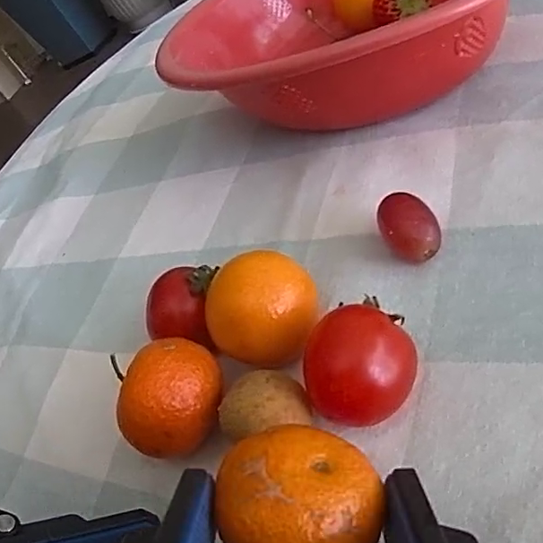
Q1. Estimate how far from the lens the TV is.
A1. not in the image

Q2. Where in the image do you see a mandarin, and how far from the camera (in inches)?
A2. x=300, y=505, 4.2 inches

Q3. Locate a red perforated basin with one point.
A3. x=269, y=82

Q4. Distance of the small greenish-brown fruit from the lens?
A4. 5.9 inches

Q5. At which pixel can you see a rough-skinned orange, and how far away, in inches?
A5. x=170, y=398, 6.2 inches

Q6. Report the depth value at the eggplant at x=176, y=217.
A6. not in the image

